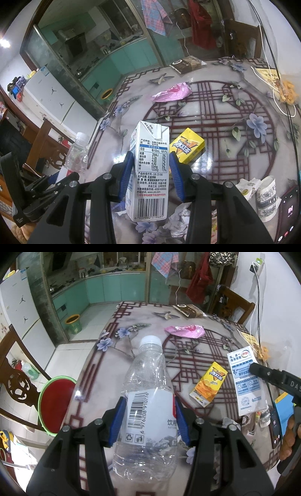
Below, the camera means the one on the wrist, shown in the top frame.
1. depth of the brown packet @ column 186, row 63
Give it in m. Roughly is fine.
The brown packet @ column 186, row 63 sits about 0.46 m away.
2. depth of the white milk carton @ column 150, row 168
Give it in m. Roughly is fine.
The white milk carton @ column 150, row 168 sits about 0.11 m away.
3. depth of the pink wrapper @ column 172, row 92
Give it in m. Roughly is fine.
The pink wrapper @ column 172, row 92 sits about 0.39 m away.
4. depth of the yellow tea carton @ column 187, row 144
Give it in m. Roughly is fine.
The yellow tea carton @ column 187, row 144 sits about 0.25 m away.
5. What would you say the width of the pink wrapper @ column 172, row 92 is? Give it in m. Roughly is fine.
That'd be about 0.05 m.
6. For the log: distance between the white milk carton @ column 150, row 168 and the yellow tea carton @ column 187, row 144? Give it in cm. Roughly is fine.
~16 cm
